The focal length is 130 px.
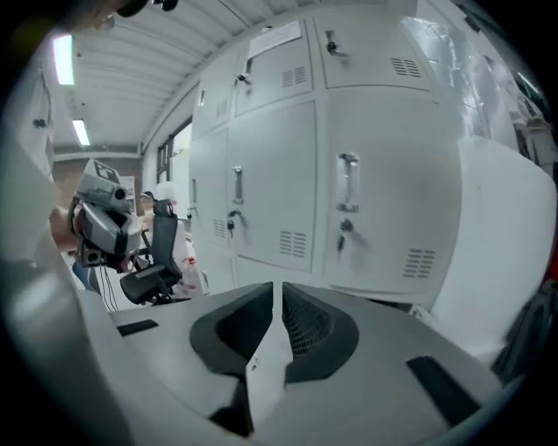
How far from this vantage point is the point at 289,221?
323 millimetres

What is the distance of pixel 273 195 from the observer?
33.3 cm

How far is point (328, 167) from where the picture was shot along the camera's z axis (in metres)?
0.26

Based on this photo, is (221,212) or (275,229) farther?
(221,212)

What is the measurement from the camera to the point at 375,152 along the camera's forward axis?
7.95 inches

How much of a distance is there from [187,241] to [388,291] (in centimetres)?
260.6

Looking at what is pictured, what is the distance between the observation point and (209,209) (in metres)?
0.48

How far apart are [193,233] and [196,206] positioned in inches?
5.61

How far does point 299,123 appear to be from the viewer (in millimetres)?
271

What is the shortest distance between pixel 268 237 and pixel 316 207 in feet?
0.49

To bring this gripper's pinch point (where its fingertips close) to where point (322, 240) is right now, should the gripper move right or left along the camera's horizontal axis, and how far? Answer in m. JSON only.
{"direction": "right", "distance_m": 0.105}

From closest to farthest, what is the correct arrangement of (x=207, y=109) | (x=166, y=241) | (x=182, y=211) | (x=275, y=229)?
(x=275, y=229)
(x=207, y=109)
(x=166, y=241)
(x=182, y=211)

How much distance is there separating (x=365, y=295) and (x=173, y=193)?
1954mm

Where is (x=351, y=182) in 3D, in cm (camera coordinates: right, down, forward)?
(13.9, -7.4, 22.9)

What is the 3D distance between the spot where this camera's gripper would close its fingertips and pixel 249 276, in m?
0.36

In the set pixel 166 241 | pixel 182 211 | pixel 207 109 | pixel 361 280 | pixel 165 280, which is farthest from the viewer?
pixel 182 211

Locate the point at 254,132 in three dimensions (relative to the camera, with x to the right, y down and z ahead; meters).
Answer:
(-0.073, -0.254, 0.334)

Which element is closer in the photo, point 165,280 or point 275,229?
point 275,229

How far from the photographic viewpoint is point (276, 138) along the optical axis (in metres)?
0.30

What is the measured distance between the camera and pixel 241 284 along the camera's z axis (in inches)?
17.95

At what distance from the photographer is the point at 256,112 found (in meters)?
0.32

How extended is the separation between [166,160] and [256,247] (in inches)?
142.98

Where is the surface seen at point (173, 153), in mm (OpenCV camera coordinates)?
(-2381, -1514, 2287)

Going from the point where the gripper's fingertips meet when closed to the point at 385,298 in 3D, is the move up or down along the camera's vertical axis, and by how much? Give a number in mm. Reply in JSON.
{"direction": "down", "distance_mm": 126}

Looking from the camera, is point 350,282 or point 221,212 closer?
point 350,282

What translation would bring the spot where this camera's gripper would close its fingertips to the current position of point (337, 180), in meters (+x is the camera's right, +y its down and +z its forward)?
(0.122, -0.133, 0.135)

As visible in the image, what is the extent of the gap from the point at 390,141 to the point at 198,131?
27.16 inches
